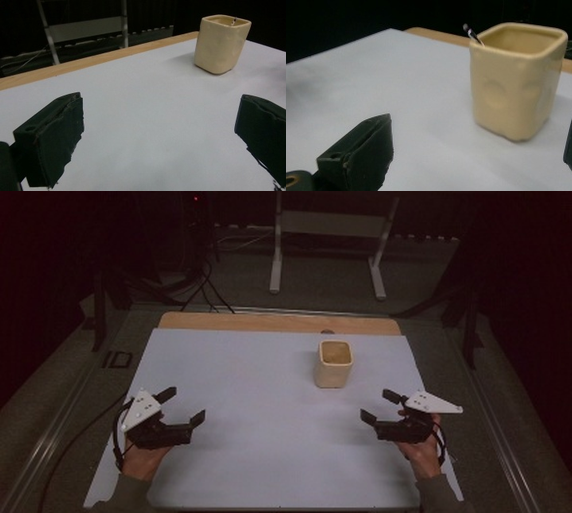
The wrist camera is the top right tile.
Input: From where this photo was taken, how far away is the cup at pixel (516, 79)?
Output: 19.6 cm.
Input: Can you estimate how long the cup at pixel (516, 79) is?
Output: 13.8 cm.
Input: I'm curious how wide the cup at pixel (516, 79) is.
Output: 9.4 cm.
